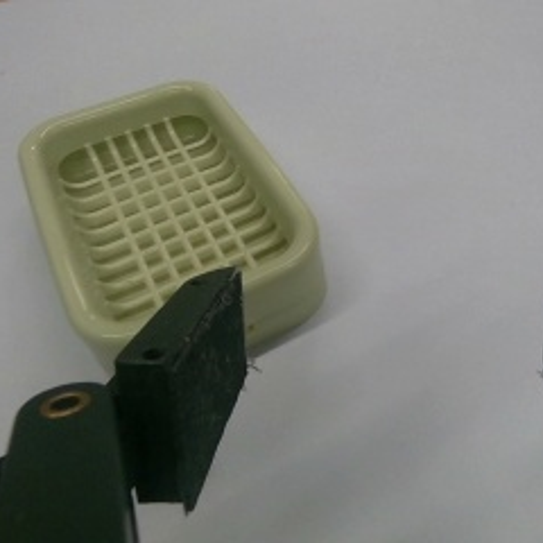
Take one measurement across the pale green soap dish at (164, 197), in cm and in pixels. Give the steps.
Real size ≈ 8.4 cm
Edges: (52, 264), (292, 190)
Size in pixels = √((292 − 52)² + (264 − 190)²) = 251 px
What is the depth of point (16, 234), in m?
0.209
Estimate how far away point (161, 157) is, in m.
0.213
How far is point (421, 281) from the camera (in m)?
0.196
